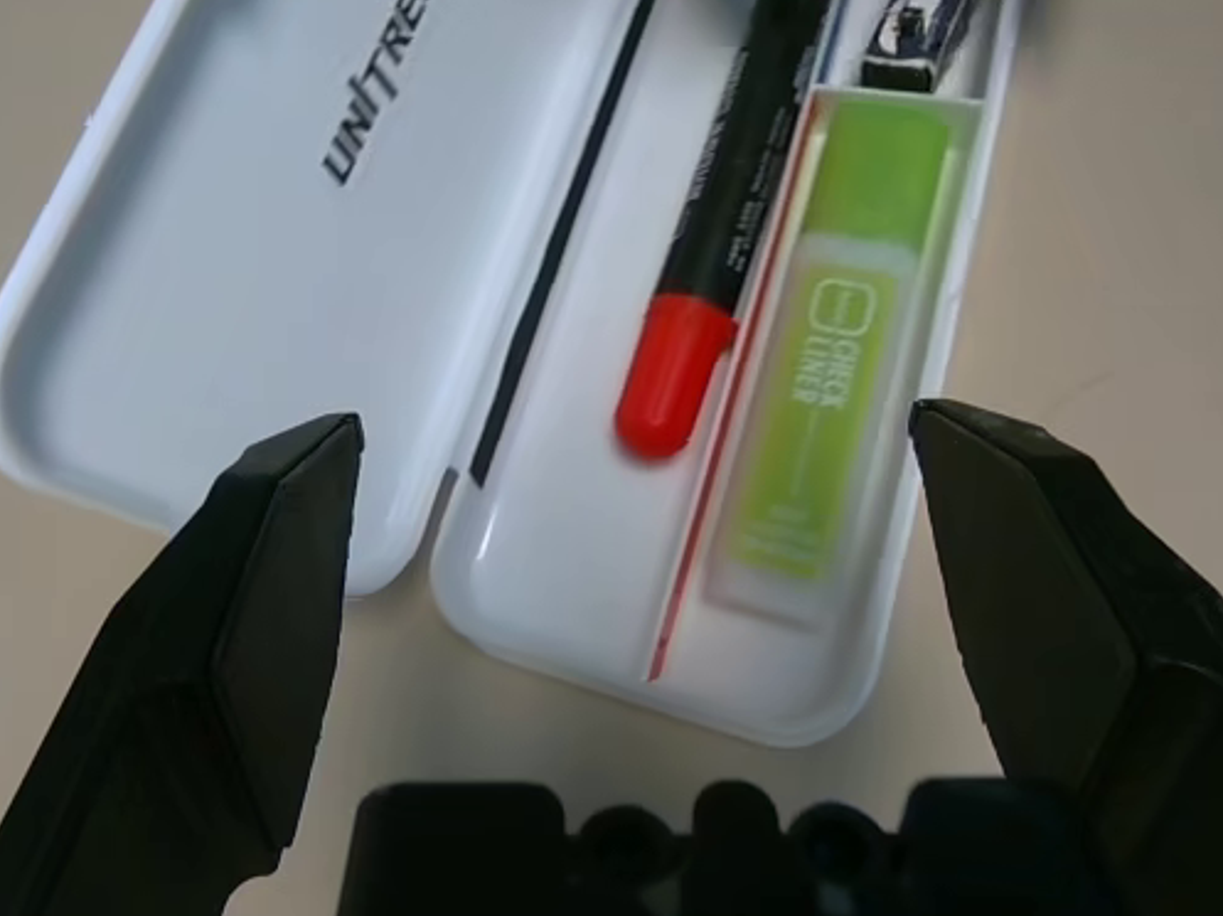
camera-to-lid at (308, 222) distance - 0.18 meters.
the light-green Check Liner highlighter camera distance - 0.18 meters.
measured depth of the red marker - 0.20 meters.
